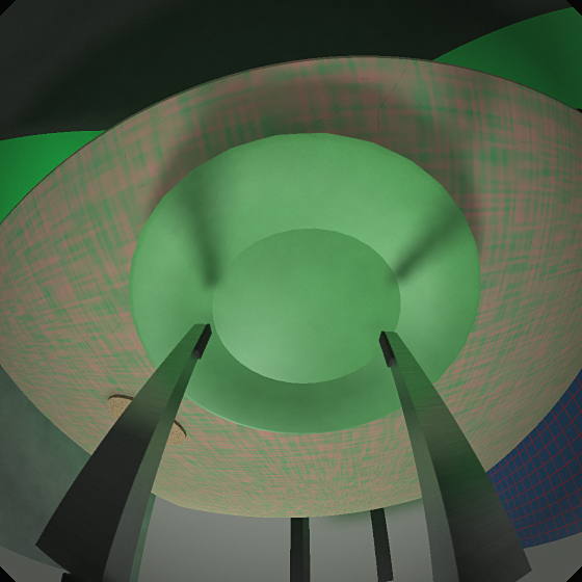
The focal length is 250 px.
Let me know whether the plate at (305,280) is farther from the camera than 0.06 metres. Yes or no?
yes

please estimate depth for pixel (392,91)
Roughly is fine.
0.08 metres

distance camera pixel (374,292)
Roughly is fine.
0.13 metres

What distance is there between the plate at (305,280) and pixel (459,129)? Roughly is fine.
0.11 metres

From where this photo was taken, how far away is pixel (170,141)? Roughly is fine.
0.09 metres

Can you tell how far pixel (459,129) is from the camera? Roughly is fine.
0.08 metres

